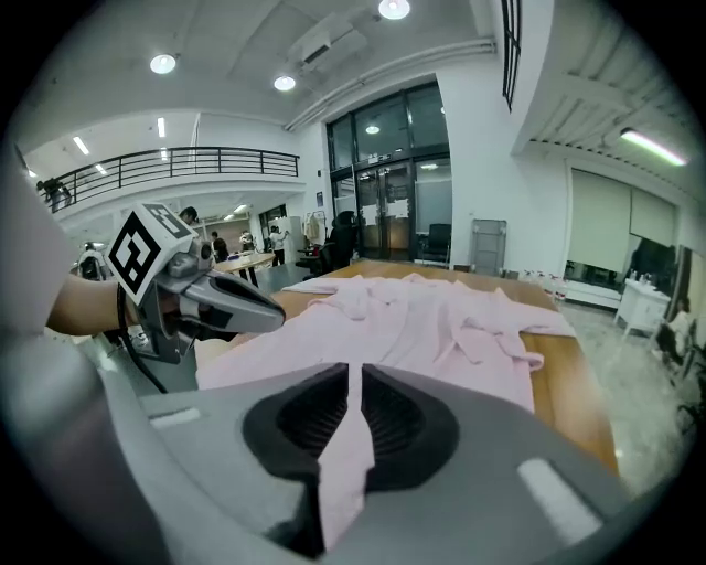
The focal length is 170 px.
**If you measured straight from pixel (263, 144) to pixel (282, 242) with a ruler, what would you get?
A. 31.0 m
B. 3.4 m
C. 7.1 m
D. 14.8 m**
B

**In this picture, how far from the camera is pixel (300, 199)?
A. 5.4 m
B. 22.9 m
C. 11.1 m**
A

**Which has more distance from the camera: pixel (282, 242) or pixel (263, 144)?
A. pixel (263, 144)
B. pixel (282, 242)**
B

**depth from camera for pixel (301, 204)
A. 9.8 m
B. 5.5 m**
B

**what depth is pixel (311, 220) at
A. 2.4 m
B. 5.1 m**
B

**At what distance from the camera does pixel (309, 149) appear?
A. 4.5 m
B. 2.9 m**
A

